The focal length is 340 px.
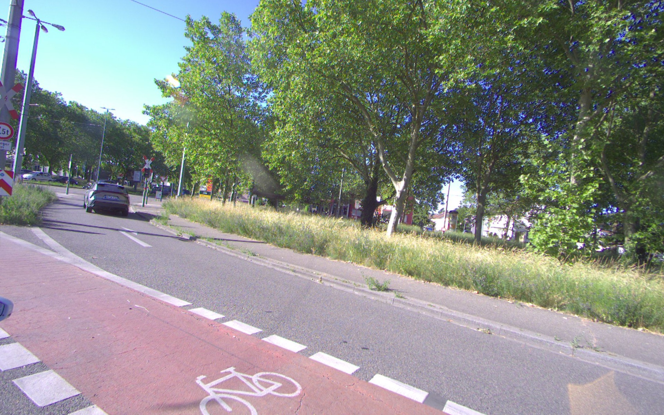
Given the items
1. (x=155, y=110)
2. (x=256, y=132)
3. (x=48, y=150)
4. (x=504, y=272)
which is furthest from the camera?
(x=48, y=150)

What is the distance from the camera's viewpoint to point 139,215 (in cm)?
2005

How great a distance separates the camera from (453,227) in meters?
55.0

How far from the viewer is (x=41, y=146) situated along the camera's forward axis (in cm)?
6037

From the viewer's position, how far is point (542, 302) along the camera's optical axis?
7345mm

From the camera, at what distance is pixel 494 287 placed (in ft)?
26.7

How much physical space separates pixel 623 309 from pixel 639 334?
0.51 m

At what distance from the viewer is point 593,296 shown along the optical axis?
7.10 m

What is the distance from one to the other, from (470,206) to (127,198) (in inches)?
1758

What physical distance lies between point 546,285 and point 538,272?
399 millimetres

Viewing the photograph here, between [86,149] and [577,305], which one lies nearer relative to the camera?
[577,305]

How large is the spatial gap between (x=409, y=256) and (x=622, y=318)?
4795 millimetres

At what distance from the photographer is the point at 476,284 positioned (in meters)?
8.29

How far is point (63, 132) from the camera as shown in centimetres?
6678

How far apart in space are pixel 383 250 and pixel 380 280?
2.52m

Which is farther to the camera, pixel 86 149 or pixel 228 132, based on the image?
pixel 86 149

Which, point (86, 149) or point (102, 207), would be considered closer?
point (102, 207)

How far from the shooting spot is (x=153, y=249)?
957 cm

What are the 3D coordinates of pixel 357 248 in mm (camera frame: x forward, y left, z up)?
(10628, -735, -948)

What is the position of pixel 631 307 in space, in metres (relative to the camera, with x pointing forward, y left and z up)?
(6.42, -5.60, -1.65)

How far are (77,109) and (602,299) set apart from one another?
8718 cm

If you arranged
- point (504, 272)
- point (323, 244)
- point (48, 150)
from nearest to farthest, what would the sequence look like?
point (504, 272) < point (323, 244) < point (48, 150)

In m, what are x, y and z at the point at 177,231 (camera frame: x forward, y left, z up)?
(14.24, 6.53, -0.60)
